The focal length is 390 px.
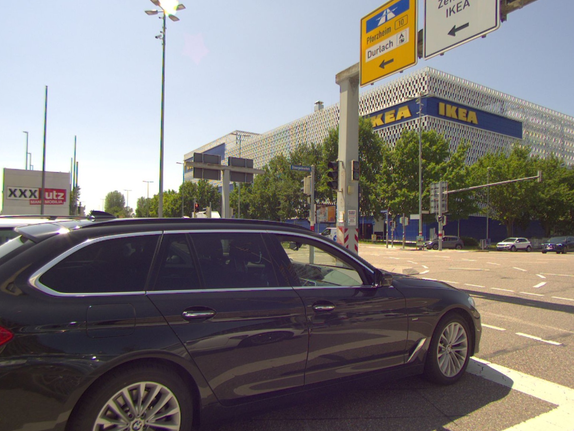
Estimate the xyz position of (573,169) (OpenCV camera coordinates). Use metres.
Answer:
(42.24, -6.54, 62.33)

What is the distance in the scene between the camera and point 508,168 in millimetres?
58224

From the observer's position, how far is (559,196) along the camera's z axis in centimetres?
5544

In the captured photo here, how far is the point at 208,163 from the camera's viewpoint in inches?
1076

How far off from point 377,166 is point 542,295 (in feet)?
185

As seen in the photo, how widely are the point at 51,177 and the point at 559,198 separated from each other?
63788 mm

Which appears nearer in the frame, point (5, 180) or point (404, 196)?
point (5, 180)

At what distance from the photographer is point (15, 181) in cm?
3072

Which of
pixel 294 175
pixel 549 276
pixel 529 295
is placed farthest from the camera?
pixel 294 175

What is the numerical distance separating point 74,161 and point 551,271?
52.4 m

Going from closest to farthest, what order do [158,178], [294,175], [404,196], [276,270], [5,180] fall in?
[276,270] < [158,178] < [5,180] < [404,196] < [294,175]

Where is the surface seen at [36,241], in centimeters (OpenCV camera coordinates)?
(-148, 15, 219)

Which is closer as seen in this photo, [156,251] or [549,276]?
[156,251]

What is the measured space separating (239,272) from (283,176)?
245 feet

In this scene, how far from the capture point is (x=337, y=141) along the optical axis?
1180cm

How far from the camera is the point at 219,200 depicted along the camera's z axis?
92.7 feet

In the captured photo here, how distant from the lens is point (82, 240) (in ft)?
7.16

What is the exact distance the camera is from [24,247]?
2012 millimetres

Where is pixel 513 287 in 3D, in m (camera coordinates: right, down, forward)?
(5.31, 1.64, 9.74)

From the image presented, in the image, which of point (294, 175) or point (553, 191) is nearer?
point (553, 191)

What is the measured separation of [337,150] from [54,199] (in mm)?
29571

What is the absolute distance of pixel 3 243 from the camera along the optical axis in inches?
84.3

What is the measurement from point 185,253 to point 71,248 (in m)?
0.67
